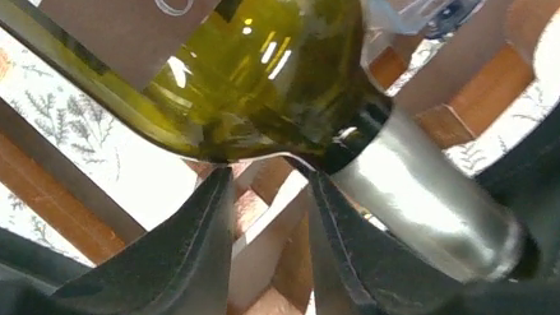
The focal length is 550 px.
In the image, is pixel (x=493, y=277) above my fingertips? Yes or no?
No

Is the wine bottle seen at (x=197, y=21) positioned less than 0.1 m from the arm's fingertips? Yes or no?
Yes

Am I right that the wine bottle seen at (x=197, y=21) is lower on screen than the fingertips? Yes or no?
No

